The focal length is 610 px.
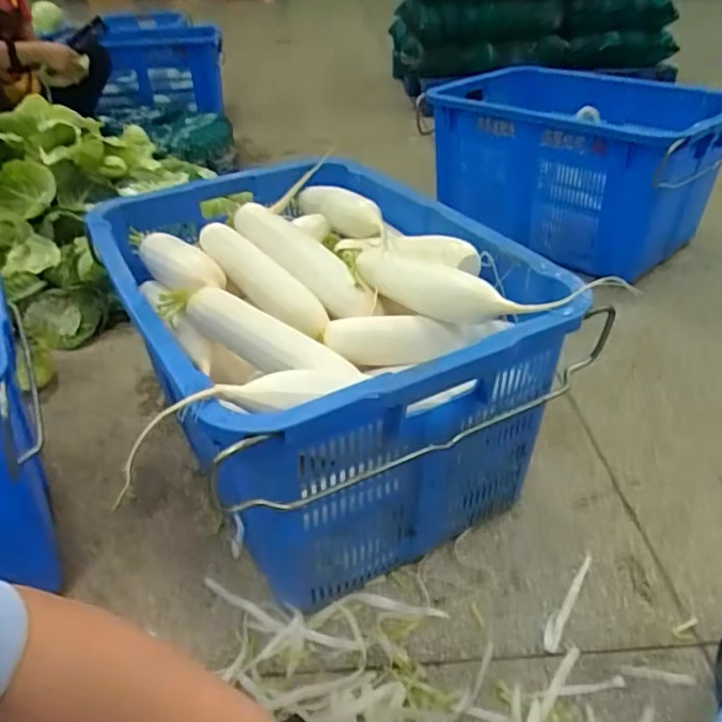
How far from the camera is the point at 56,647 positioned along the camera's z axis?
0.264 meters

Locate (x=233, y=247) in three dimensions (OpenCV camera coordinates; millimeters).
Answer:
(-186, -166, 892)

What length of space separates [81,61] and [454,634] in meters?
2.026

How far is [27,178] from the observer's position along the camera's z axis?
1.408 metres

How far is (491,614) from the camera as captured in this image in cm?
79.2

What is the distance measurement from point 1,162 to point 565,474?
1405 millimetres

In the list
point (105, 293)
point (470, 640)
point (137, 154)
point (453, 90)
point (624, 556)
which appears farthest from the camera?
point (137, 154)

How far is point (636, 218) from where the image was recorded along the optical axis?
133.4 cm

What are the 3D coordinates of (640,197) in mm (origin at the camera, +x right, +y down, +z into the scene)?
(592, -348, 1297)

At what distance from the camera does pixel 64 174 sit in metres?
1.447

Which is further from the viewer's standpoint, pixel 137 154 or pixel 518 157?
pixel 137 154

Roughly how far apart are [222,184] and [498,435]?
0.676 metres

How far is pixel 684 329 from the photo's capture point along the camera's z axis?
4.330 feet

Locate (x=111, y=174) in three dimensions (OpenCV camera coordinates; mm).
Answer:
(-675, -504, 1655)

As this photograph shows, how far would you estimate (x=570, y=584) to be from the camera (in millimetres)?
820

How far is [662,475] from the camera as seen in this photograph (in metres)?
0.965

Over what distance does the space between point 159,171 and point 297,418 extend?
1571 mm

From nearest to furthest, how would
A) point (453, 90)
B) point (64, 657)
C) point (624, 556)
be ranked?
point (64, 657)
point (624, 556)
point (453, 90)

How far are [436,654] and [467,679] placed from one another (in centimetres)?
4.6

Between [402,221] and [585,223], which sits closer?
[402,221]

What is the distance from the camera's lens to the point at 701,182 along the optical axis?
1389 mm

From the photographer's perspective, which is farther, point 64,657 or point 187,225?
point 187,225

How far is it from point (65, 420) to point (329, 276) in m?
0.653
